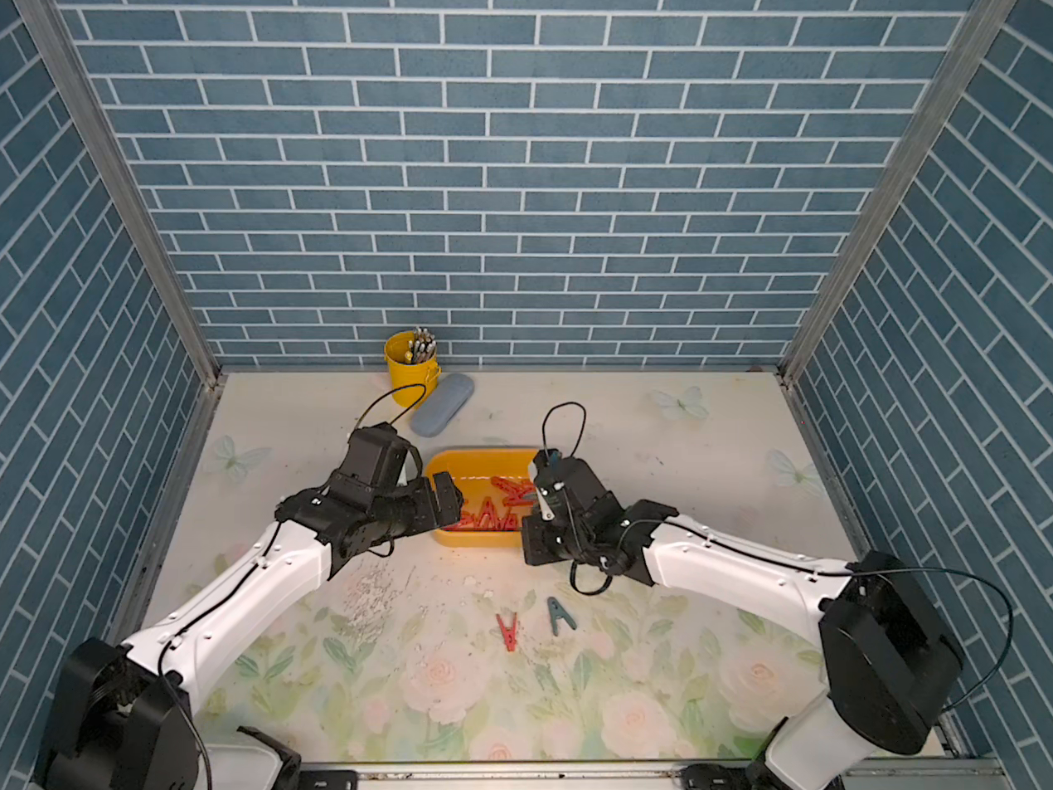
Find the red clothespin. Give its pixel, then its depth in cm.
(509, 634), 88.5 cm
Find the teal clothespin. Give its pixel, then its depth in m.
(552, 607), 0.909 m
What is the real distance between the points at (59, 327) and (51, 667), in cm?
45.3
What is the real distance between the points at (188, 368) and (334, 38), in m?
0.678
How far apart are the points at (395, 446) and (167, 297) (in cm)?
69.5
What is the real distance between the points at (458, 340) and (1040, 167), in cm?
87.1
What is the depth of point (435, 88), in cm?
85.2
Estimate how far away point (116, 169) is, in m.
0.918
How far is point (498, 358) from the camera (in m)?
1.262
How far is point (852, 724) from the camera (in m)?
0.487
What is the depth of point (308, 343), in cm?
121.2
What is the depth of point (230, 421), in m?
1.164
